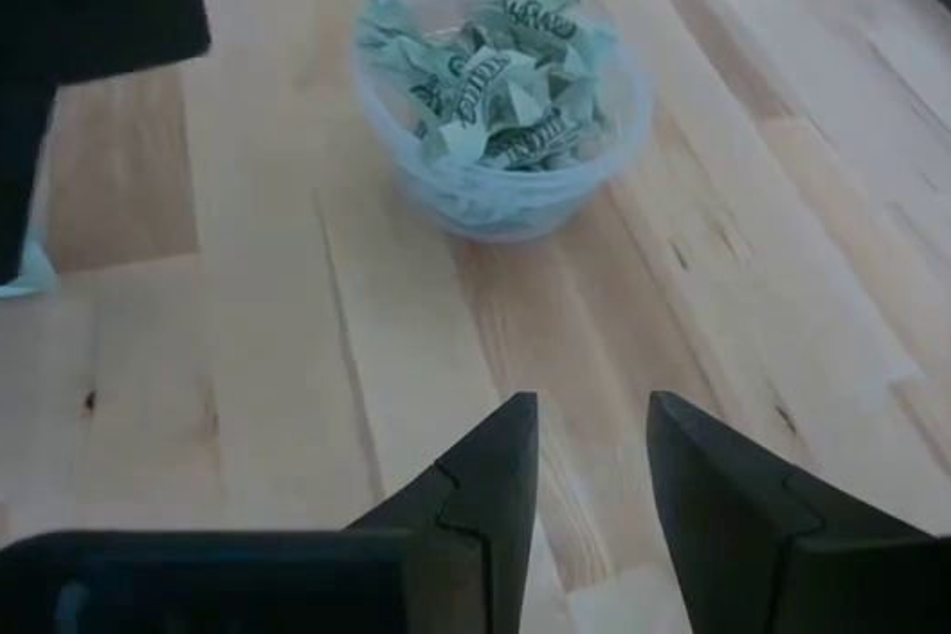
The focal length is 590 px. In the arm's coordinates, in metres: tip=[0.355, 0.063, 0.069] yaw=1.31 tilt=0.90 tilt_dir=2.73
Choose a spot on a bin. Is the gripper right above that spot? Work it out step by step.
Bin: at (499, 110)
Going straight down, the gripper lands at: (517, 510)
Error right in the image ≈ -0.019 m
Error up in the image ≈ 0.112 m
Image right, in the arm's axes = (cos(yaw), sin(yaw)) = (cos(1.31), sin(1.31)) = (0.258, 0.966)
Image up, in the arm's axes = (-sin(yaw), cos(yaw)) = (-0.966, 0.258)
Move = error right * image right + error up * image up = -0.019 * (0.258, 0.966) + 0.112 * (-0.966, 0.258) = (-0.113, 0.011) m
New position = tip + move = (0.355, 0.063) + (-0.113, 0.011) = (0.242, 0.074) m
Length of the move = sqrt((-0.113)^2 + 0.011^2) = 0.114 m
Lined up (within 0.02 m)? 0.114 >= 0.02, so no
